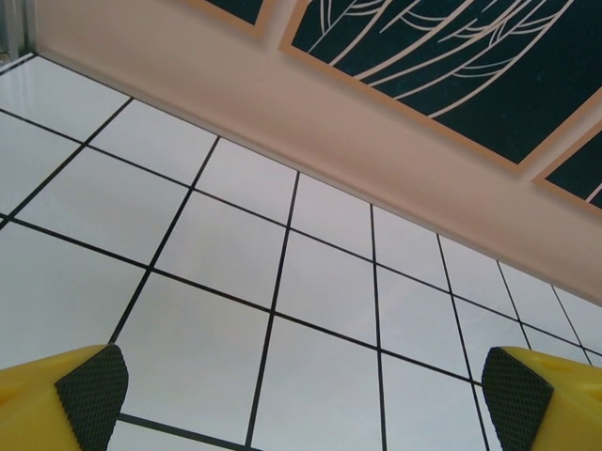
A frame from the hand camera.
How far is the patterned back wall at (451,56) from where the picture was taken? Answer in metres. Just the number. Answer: 0.381
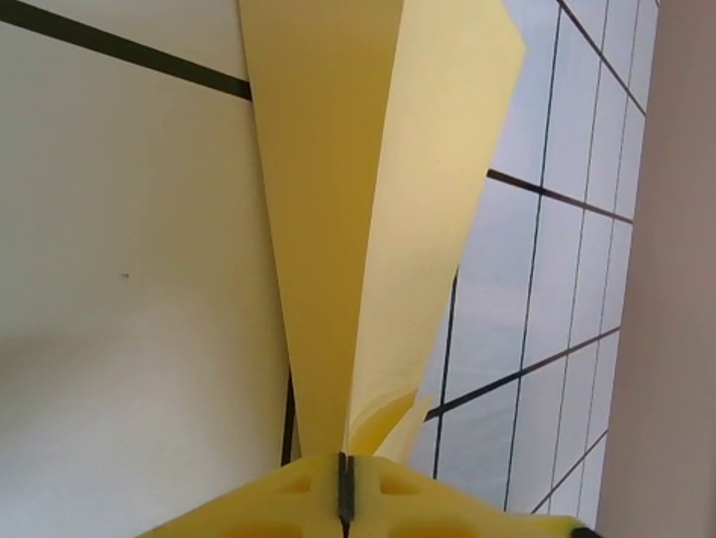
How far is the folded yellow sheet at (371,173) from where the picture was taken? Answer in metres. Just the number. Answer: 0.165
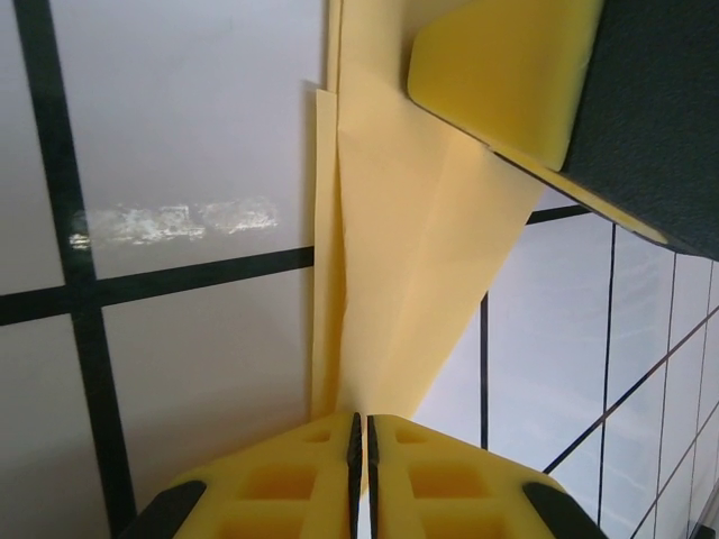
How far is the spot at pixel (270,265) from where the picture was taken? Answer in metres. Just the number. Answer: 0.083
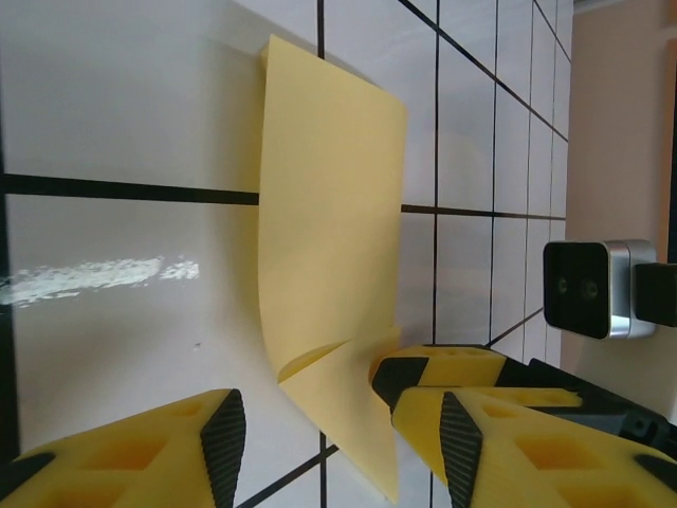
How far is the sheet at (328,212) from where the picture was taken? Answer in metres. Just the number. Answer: 0.160
